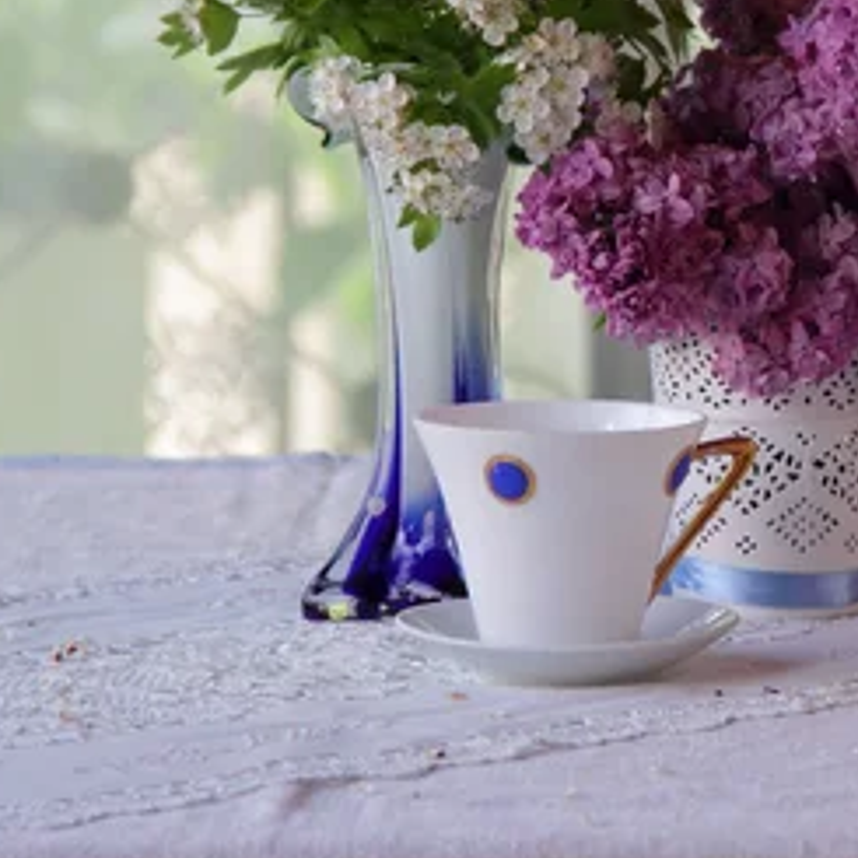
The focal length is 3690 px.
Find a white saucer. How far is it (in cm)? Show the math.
Position in the image: (572, 660)
Endpoints: (400, 628), (737, 621)
Size in pixels = sqrt((737 - 400)^2 + (628 - 621)^2) = 337 px
Physical size: about 12.9 cm
Depth = focal length * physical size / size in pixels = 3690 * 12.9 / 337 = 141.2 cm
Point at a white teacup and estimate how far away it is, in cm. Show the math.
Position in the image: (569, 509)
Endpoints: (457, 530), (744, 474)
Size in pixels = sqrt((744 - 457)^2 + (530 - 474)^2) = 292 px
Physical size: about 11.2 cm
Depth = focal length * physical size / size in pixels = 3690 * 11.2 / 292 = 141.5 cm
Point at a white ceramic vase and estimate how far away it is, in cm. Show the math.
Position in the image: (793, 485)
Endpoints: (789, 614), (793, 390)
Size in pixels = sqrt((793 - 789)^2 + (614 - 390)^2) = 224 px
Physical size: about 9.4 cm
Depth = focal length * physical size / size in pixels = 3690 * 9.4 / 224 = 154.8 cm
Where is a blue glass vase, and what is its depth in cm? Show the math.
Position in the image: (411, 383)
Endpoints: (376, 618), (492, 152)
Size in pixels = sqrt((492 - 376)^2 + (618 - 152)^2) = 480 px
Physical size: about 20.1 cm
Depth = focal length * physical size / size in pixels = 3690 * 20.1 / 480 = 154.5 cm
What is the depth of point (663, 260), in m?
1.475
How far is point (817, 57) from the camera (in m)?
1.487
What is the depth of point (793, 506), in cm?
154.8
